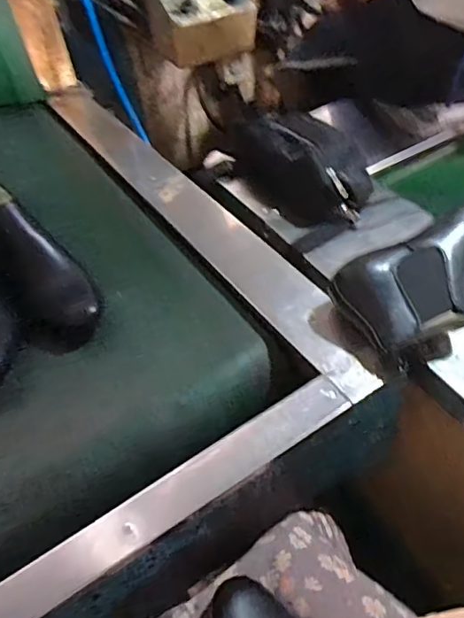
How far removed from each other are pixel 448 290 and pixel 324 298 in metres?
0.14

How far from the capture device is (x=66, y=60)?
3.869ft

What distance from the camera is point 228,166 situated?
2.941ft

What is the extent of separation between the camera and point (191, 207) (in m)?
0.81

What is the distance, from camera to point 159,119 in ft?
6.24

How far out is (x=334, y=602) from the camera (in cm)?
51.0

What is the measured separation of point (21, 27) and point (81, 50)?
6.26 inches

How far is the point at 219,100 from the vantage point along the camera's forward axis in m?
1.86

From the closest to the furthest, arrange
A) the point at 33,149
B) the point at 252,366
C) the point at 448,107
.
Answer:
the point at 252,366, the point at 448,107, the point at 33,149

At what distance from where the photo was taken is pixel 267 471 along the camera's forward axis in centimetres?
54.8

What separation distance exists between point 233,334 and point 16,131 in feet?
2.48

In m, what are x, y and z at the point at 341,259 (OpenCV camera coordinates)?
(0.155, -0.070, 0.743)

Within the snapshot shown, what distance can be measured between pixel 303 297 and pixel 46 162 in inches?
24.60

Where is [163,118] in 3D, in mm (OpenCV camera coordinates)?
(-244, -684, 1901)

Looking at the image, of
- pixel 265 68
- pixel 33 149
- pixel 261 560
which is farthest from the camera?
pixel 265 68

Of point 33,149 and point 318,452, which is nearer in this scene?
point 318,452

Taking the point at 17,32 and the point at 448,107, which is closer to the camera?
the point at 448,107

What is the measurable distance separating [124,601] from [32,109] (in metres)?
1.01

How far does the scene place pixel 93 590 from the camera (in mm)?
488

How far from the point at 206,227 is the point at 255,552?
436 millimetres

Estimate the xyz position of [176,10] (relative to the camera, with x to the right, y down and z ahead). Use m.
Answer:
(-0.139, -0.758, 1.340)

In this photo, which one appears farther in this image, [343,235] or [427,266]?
[343,235]

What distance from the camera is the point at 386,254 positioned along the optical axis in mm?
599
